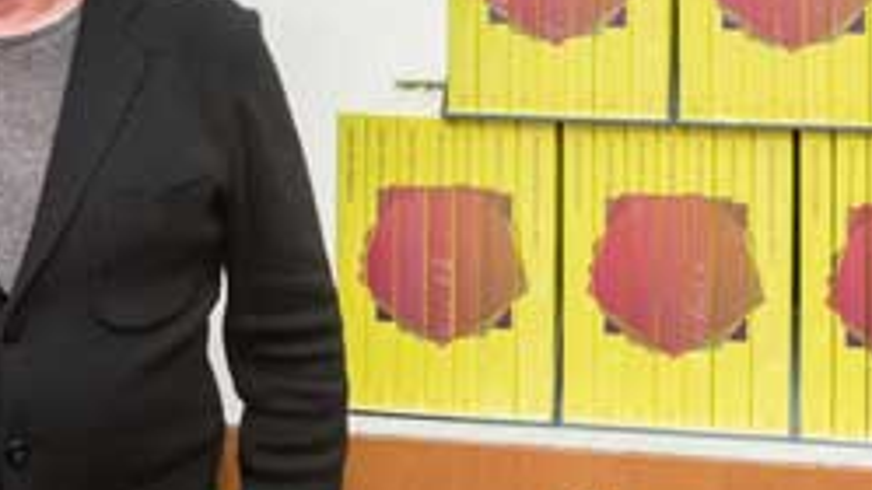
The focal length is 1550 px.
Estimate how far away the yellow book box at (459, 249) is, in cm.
167.6
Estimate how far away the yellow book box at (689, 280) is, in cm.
162.9
